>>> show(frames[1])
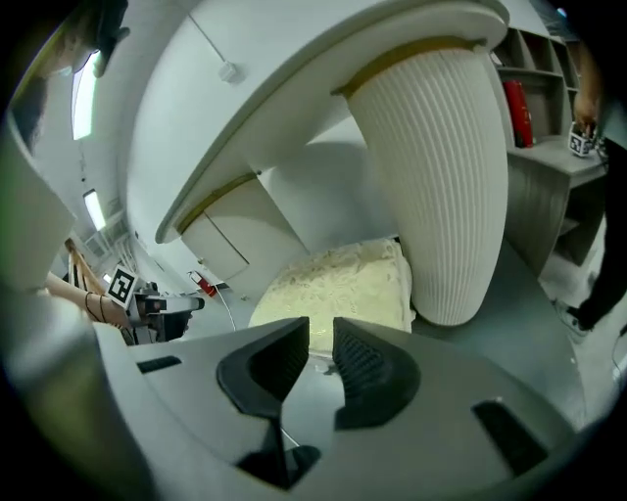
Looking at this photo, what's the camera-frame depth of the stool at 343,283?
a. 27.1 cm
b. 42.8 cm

a

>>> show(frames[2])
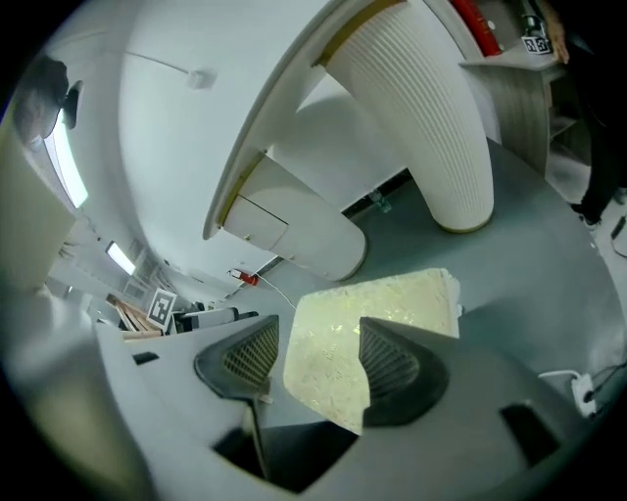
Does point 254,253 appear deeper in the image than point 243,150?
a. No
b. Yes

b

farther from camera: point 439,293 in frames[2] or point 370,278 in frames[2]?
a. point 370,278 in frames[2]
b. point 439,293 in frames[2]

a

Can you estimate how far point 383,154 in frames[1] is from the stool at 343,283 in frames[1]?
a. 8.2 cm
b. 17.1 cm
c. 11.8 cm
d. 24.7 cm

d

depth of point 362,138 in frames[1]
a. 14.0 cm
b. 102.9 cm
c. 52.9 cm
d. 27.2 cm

c

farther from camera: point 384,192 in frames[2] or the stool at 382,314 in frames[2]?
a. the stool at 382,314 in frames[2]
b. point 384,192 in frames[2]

b

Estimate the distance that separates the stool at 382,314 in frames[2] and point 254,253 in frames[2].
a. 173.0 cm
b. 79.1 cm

a

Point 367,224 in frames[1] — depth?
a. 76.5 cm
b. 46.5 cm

a

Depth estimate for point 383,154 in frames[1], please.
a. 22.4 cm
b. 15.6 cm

a

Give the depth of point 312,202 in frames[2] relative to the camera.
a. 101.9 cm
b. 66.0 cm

b

